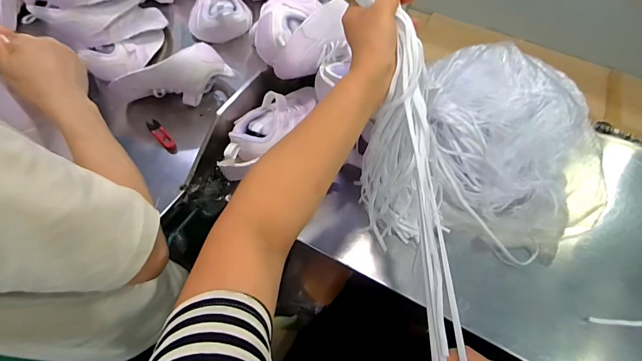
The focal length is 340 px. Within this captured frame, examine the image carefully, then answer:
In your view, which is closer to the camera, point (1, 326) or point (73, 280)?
point (73, 280)

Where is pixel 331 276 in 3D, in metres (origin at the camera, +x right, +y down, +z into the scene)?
(0.036, 0.323, 1.145)

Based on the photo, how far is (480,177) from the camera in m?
0.56

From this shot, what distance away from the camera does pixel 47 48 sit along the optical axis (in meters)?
0.40

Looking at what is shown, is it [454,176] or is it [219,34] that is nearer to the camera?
[454,176]

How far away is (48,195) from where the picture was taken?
0.26 meters

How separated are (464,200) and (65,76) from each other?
1.933 ft

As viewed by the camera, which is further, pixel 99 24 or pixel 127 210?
pixel 99 24

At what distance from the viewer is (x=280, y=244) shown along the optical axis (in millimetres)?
332

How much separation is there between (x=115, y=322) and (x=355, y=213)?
39.1 centimetres

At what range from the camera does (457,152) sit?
0.56m

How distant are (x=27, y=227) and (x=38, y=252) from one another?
0.96 inches

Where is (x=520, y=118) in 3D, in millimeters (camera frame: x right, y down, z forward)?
(316, -99, 541)

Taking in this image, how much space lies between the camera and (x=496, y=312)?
0.50m

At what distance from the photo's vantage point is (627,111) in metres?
0.75

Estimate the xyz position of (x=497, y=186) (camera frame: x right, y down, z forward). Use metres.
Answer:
(0.289, 0.010, 0.557)

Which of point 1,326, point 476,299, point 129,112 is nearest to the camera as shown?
point 1,326

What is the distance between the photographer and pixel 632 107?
0.74 m

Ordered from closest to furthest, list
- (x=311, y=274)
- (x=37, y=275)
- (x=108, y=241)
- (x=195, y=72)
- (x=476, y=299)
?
(x=37, y=275)
(x=108, y=241)
(x=476, y=299)
(x=195, y=72)
(x=311, y=274)

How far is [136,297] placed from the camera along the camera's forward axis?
48.9cm

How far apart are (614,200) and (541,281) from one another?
0.30 metres

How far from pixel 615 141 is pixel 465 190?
36.9 centimetres

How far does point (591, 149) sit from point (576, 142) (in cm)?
2.5
